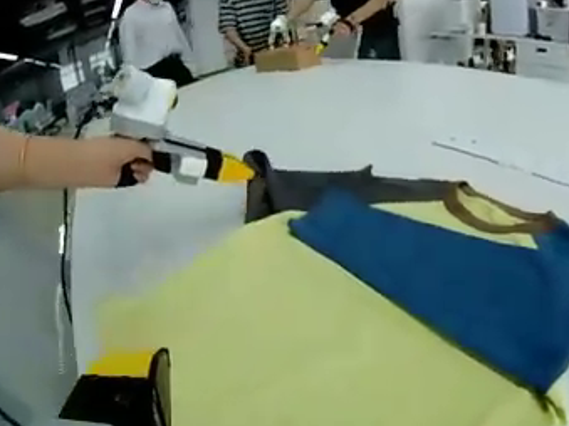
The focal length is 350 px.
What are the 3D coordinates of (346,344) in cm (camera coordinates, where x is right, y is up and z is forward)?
(4.2, -9.7, 24.5)

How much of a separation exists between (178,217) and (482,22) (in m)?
2.60

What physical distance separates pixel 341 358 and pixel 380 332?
3.8 centimetres

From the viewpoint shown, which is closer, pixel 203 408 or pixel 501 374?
pixel 501 374

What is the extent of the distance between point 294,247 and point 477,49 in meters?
3.00

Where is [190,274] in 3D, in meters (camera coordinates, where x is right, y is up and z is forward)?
(-0.098, -0.062, 0.354)

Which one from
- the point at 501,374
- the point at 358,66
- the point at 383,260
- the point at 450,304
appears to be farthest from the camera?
the point at 358,66

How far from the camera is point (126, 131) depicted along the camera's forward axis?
355 millimetres

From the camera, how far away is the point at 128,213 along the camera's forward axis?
0.55m

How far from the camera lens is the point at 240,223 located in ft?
1.45

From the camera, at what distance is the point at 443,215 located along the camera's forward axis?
357 millimetres

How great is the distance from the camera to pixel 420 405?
190 mm

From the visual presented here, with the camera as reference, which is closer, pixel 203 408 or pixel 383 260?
pixel 203 408

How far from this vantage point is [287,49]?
1.37m

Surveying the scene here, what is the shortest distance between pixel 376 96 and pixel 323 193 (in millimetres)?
489

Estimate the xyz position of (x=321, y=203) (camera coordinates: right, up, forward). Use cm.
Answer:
(4.4, 1.1, 42.6)

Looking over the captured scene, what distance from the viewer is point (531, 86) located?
2.375 ft

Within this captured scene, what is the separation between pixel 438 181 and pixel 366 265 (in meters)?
0.18

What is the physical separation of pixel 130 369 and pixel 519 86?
98.8 centimetres

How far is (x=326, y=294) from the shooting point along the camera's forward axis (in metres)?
0.30

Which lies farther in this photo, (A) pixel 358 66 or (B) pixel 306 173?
(A) pixel 358 66

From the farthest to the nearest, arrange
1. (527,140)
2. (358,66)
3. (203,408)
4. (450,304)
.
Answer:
(358,66), (527,140), (450,304), (203,408)

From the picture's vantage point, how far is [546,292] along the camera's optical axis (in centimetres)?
22.8
